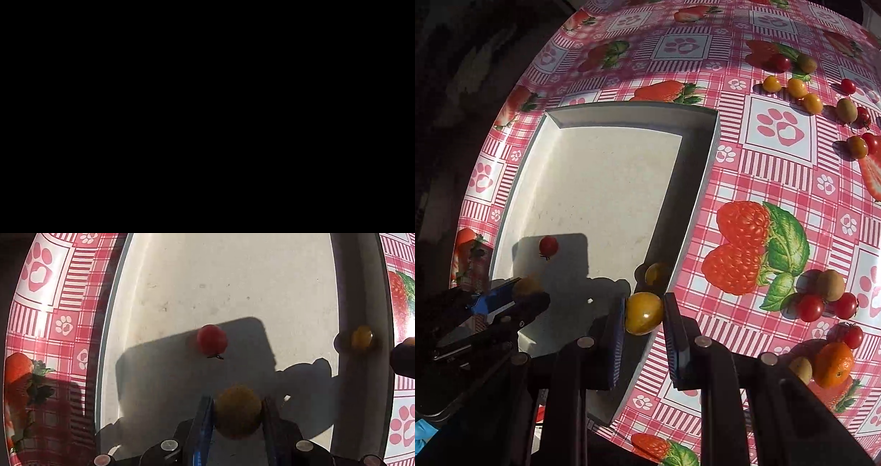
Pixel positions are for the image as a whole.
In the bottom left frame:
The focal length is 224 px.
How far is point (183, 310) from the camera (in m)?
0.172
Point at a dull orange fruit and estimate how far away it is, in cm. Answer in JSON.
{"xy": [238, 412], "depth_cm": 10.7}
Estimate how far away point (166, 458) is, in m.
0.070
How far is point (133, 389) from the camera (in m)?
0.162
